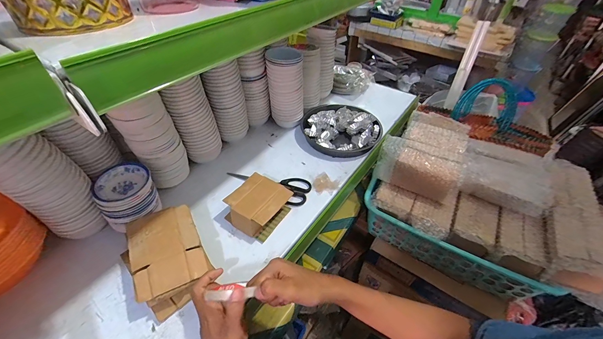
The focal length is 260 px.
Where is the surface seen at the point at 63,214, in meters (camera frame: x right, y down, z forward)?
(-0.389, 0.073, 0.431)

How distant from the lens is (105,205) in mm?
437

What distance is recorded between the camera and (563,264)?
0.48 m

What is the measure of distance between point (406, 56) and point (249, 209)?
2291 mm

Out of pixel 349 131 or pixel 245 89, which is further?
pixel 349 131

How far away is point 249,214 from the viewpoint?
1.552 ft

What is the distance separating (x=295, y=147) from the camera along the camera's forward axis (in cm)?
69.9

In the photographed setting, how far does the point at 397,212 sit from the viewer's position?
0.61 meters

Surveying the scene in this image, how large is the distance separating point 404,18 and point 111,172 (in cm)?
238.3

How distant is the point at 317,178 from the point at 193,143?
28.8 centimetres

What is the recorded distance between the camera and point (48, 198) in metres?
0.41

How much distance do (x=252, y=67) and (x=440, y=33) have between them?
1.96 meters

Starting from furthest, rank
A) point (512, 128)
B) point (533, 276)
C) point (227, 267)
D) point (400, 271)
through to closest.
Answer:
point (512, 128) → point (400, 271) → point (533, 276) → point (227, 267)

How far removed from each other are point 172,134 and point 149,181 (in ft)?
0.33

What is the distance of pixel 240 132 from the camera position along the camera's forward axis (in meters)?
0.69

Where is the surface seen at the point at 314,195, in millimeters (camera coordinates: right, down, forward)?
(28, 57, 576)

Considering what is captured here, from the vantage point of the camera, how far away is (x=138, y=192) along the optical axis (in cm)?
45.8

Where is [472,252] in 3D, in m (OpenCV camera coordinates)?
(0.364, 0.177, 0.567)

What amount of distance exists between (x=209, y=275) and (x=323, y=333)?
79.5cm

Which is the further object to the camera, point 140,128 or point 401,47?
point 401,47

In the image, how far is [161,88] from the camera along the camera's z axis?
0.48 metres

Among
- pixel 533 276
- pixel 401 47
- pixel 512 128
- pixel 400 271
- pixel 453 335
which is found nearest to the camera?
pixel 453 335

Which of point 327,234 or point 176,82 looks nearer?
point 176,82
